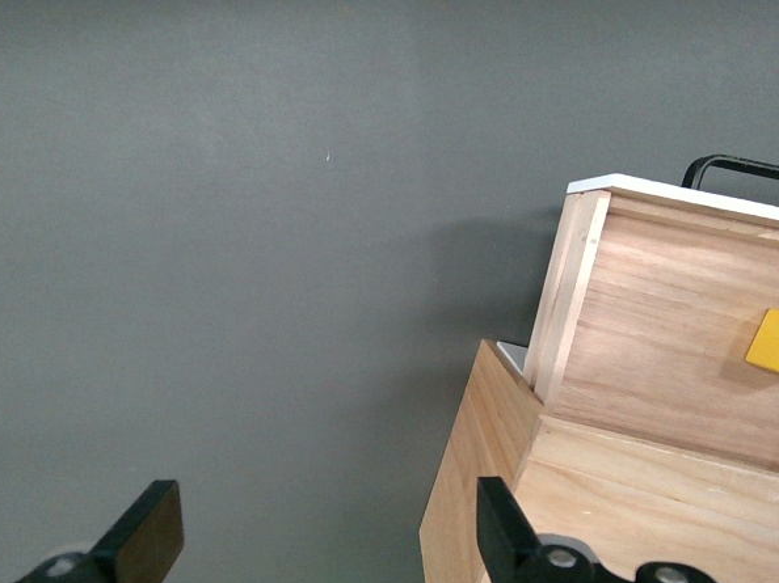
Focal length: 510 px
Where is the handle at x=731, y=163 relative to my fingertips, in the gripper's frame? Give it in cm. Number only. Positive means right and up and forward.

+28.5, +16.1, +22.8

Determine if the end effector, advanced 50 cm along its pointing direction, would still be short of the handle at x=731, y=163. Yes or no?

no

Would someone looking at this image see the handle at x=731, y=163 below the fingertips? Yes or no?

no

